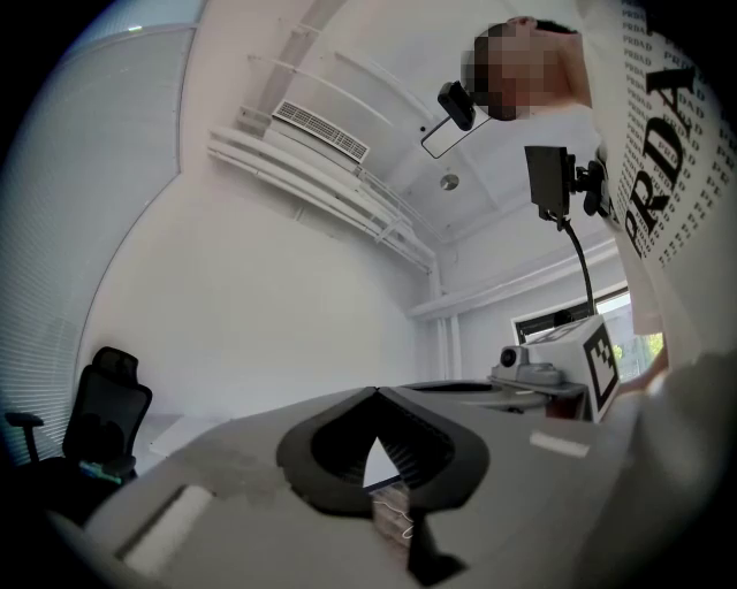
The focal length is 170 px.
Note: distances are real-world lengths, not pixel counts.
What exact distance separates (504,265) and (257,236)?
2.70 metres

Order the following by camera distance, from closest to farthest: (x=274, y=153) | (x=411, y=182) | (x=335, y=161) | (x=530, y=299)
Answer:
(x=274, y=153)
(x=335, y=161)
(x=530, y=299)
(x=411, y=182)

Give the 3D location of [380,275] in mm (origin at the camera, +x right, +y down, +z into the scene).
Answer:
(137, -261, 2228)

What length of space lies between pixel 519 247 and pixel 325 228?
2.35m

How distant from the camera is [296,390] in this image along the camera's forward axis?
1221 mm

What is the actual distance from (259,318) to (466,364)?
2161 millimetres

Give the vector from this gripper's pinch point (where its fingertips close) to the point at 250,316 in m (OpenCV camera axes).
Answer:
(-0.941, 0.113, 1.087)

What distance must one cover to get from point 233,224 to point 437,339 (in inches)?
107.29

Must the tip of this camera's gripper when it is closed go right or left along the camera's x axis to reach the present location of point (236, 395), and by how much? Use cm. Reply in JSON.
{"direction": "left", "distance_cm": 95.5}

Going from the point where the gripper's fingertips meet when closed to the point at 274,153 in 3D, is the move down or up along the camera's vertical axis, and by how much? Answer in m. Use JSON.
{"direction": "up", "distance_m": 1.289}

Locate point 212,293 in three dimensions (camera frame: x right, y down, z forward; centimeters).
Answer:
(-120.2, -1.3, 106.0)

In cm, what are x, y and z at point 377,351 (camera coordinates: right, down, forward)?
(7.6, 60.2, 181.3)

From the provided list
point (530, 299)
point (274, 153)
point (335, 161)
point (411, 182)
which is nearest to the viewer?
point (274, 153)

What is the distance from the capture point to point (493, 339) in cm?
169.5

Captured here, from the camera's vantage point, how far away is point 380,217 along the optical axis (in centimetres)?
179.1

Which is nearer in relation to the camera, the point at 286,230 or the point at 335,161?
the point at 335,161

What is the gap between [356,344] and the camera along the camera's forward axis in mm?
1693

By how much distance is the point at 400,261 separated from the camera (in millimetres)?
2584

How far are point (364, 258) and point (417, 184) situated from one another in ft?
3.94

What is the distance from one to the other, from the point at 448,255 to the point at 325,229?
1.73m

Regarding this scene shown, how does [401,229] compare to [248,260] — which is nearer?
[248,260]

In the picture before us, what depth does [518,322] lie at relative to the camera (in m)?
1.65

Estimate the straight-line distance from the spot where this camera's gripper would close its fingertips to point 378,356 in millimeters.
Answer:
1798

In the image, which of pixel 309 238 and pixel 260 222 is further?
pixel 309 238

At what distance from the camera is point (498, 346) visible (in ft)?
5.36

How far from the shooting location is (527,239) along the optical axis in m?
1.62

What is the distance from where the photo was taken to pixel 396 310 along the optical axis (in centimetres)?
220.4
